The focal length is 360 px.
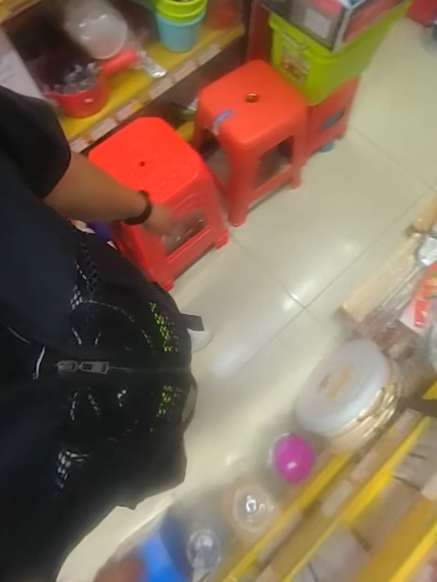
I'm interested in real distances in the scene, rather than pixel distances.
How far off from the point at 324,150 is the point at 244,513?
1458mm

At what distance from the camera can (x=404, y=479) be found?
35.21 inches

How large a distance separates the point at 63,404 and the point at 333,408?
1.09 metres

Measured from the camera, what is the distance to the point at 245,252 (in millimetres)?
1542

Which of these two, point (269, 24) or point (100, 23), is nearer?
point (100, 23)

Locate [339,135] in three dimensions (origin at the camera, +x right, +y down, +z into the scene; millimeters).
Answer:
(550, -711, 1593)

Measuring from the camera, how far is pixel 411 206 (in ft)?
5.10

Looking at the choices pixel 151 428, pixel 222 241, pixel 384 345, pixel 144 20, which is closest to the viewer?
pixel 151 428

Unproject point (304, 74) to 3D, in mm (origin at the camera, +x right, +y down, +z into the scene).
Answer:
(288, -732, 1155)

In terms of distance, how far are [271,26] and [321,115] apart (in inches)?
16.60

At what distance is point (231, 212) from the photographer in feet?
4.96

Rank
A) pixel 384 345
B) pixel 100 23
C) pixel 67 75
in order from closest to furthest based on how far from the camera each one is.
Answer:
pixel 100 23
pixel 67 75
pixel 384 345

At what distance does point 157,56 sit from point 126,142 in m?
0.32

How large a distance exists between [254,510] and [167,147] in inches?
42.87

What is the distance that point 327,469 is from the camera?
1.24 metres

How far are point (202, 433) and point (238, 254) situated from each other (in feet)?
2.47

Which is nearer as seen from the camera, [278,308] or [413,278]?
[413,278]

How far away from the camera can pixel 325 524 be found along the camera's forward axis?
3.126 feet

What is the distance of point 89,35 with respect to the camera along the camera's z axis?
84.2 centimetres

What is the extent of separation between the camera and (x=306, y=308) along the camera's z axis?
1490 millimetres

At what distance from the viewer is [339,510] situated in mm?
945

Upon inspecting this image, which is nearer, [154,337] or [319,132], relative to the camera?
[154,337]

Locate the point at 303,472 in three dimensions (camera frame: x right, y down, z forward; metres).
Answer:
(0.232, 0.494, 1.055)
